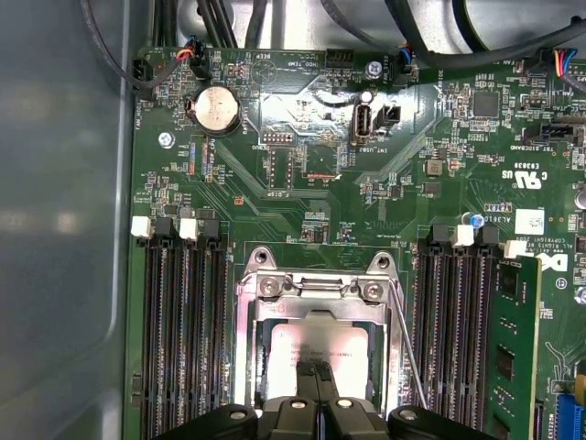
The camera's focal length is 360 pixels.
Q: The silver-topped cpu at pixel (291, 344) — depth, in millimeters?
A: 159 millimeters
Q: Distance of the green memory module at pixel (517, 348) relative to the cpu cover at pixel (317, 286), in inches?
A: 3 inches
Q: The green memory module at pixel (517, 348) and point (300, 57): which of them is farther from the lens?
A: point (300, 57)
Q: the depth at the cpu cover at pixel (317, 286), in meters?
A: 0.16 meters
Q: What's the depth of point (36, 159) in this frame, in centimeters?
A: 11 centimeters
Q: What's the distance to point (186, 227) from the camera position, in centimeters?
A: 15 centimeters
